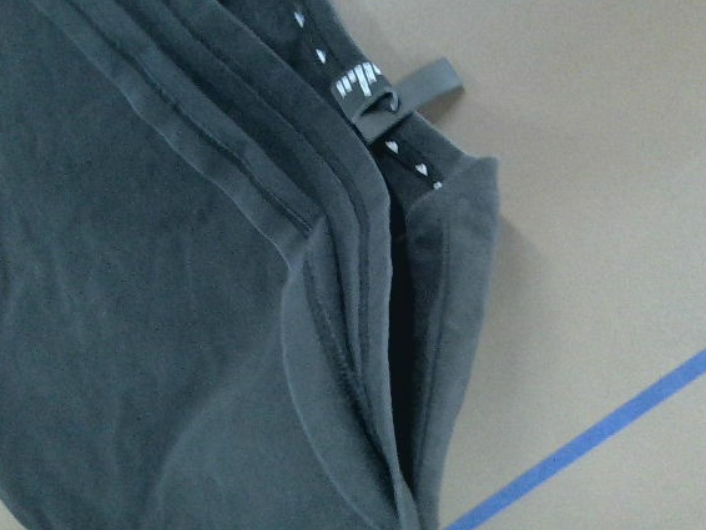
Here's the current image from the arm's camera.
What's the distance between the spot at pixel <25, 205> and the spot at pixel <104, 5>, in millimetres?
118 millimetres
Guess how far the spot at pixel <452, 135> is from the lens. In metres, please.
0.285 metres
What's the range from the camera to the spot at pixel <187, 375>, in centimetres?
32.3 centimetres
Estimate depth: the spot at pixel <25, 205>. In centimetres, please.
32.3 centimetres
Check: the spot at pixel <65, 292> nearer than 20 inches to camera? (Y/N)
Y
